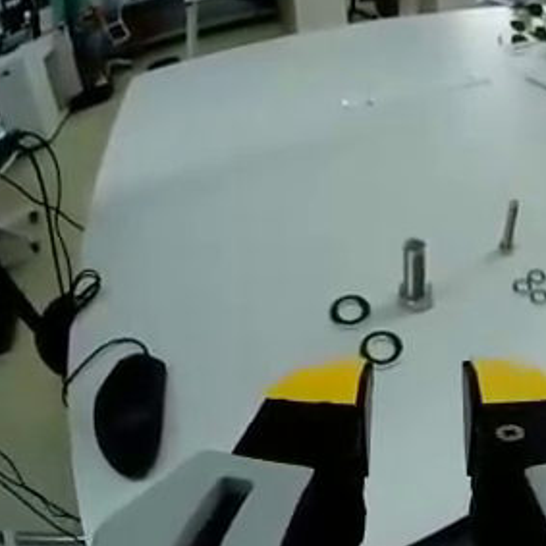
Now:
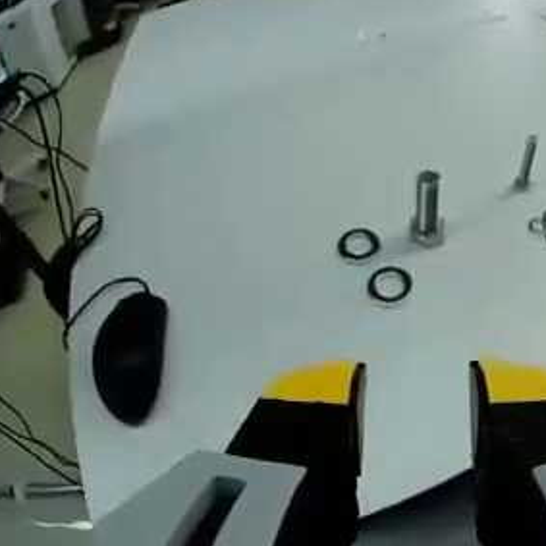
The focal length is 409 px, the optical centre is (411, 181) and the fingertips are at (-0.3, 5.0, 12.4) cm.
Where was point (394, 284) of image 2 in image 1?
[386, 347]
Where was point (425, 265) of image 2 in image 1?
[415, 328]
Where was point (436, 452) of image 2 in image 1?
[435, 498]
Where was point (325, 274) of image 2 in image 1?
[317, 339]
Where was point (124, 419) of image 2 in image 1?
[126, 474]
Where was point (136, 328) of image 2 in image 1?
[135, 388]
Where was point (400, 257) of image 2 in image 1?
[390, 321]
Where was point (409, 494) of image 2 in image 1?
[409, 542]
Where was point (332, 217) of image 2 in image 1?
[322, 283]
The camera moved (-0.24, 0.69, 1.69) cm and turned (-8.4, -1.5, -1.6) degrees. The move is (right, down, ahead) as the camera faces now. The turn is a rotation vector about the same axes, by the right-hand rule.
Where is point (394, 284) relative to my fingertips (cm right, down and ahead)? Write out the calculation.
Same point in image 1: (386, 347)
Lens distortion: small
Without the rotation = (386, 347) rotated by (8.4, 1.5, 1.6) degrees = (394, 280)
Parallax in y = 280 - 284 = -4 px, too small to triangulate
Depth ≈ 31.7 cm
Right of the camera = (x - centre x) × depth / focal length = (394 - 411) × 31.7 / 409 = -1.3 cm
Down from the camera = (y - centre y) × depth / focal length = (284 - 181) × 31.7 / 409 = 8.0 cm
Offset = (right, down, depth) - fingertips = (-1.3, 8.0, 31.7) - (-0.3, 5.0, 12.4) = (-1.0, 3.0, 19.3) cm
Would closing now pinch that exact spot? no
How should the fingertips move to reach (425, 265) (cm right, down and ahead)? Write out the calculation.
Same point in image 1: (415, 328)
Lens distortion: small
Without the rotation = (415, 328) rotated by (8.4, 1.5, 1.6) degrees = (422, 263)
Parallax in x = 422 - 425 = -3 px, too small to triangulate
Depth ≈ 33.1 cm
Right of the camera = (x - centre x) × depth / focal length = (425 - 411) × 33.1 / 409 = 1.1 cm
Down from the camera = (y - centre y) × depth / focal length = (265 - 181) × 33.1 / 409 = 6.8 cm
Offset = (right, down, depth) - fingertips = (1.1, 6.8, 33.1) - (-0.3, 5.0, 12.4) = (1.4, 1.8, 20.7) cm
Would closing now pinch that exact spot? no
